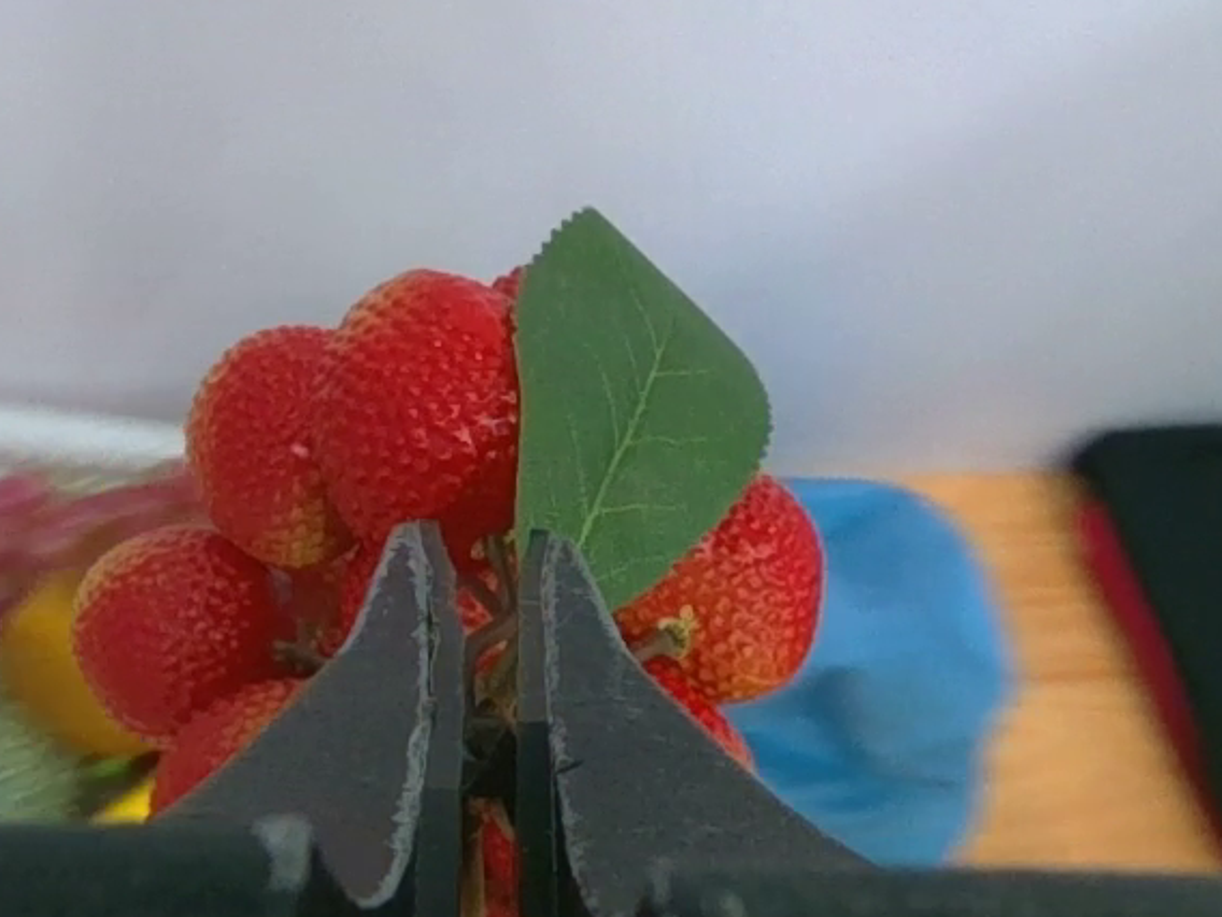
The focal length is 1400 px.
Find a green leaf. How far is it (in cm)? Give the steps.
Pixel: (642, 388)
Edge pixels: (517, 331), (718, 520)
Size in pixels = √((718 − 517)² + (520 − 331)²) = 276 px
True size ≈ 3.1 cm
Depth = focal length × true size ÷ size in pixels = 1400 × 3.1 ÷ 276 = 15.7 cm
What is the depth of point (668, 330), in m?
0.162
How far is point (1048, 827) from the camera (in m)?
0.644
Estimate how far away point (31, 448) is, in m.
0.520
